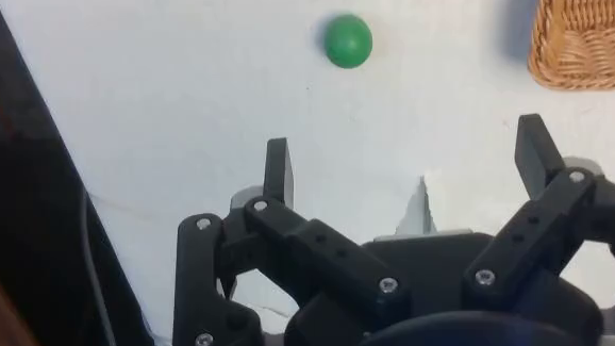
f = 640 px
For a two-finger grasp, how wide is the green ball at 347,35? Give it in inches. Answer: 1.6 in
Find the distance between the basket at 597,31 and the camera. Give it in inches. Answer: 22.0 in
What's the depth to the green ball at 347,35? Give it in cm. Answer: 54.7 cm
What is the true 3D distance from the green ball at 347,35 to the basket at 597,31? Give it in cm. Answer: 21.5 cm
